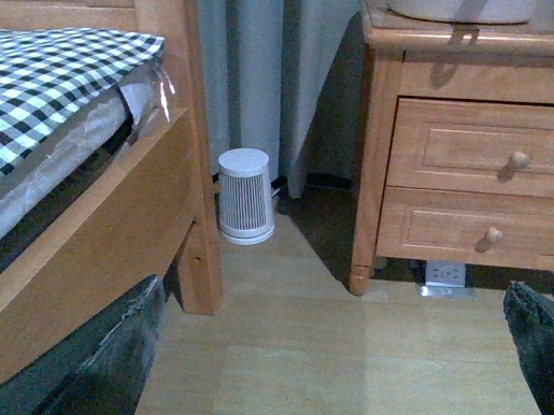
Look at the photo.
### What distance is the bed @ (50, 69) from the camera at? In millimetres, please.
roughly 368 millimetres

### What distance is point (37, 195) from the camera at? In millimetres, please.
roughly 318 millimetres

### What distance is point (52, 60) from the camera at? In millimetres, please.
roughly 380 millimetres

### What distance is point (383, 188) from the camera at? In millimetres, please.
roughly 688 millimetres

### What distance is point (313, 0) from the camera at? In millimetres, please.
roughly 833 millimetres

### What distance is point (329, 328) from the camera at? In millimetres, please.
roughly 771 millimetres

